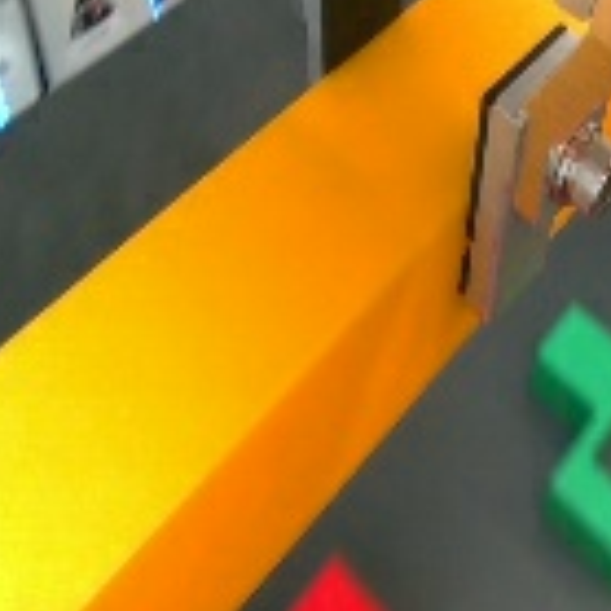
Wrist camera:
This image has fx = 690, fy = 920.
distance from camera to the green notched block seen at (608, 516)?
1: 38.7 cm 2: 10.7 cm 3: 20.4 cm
1
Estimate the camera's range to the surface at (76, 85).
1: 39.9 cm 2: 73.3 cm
1
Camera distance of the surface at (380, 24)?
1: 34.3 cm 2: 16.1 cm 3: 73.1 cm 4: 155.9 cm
2
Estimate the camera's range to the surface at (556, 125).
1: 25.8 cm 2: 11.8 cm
2
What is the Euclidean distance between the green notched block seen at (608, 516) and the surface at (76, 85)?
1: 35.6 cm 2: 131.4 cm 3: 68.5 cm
1
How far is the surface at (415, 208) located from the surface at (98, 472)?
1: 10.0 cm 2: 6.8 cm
2
